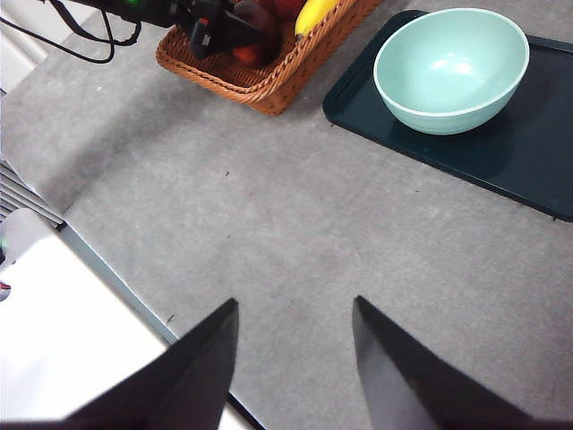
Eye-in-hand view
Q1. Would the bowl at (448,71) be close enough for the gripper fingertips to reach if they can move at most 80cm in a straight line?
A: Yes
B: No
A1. A

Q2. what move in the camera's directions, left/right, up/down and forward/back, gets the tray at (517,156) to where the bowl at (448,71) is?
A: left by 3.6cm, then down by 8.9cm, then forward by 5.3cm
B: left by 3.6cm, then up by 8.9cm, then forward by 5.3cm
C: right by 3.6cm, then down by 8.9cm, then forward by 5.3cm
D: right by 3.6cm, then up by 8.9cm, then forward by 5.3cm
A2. B

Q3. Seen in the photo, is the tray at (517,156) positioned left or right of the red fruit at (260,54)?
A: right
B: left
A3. A

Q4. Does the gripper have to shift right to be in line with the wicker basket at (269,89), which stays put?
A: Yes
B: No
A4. B

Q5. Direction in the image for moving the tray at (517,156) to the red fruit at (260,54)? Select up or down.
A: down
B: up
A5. B

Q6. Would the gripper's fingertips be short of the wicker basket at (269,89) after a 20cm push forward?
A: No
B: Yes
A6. B

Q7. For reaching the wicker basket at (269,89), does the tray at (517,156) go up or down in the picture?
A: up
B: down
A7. A

